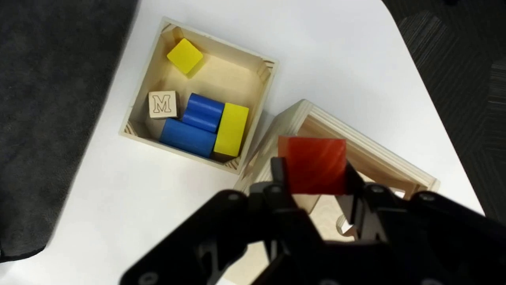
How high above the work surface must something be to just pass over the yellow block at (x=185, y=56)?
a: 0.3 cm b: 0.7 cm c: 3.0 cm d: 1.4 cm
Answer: c
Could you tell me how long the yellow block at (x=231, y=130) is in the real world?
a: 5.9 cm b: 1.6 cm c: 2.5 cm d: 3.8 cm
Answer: a
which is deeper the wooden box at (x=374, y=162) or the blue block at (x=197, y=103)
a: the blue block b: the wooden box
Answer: a
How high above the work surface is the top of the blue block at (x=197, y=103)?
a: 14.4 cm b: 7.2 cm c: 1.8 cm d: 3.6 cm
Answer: d
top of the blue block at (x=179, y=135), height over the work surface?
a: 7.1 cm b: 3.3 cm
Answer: b
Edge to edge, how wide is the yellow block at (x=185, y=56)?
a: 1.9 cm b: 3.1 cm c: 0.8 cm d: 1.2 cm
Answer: b
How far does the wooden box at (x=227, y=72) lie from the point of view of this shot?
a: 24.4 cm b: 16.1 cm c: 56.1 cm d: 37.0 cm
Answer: d
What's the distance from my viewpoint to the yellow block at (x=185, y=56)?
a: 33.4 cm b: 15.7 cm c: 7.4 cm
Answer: a
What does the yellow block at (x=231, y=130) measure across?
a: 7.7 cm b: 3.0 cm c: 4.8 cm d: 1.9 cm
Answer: b
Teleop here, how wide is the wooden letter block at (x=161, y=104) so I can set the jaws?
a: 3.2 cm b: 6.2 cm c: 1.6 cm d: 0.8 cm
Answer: a
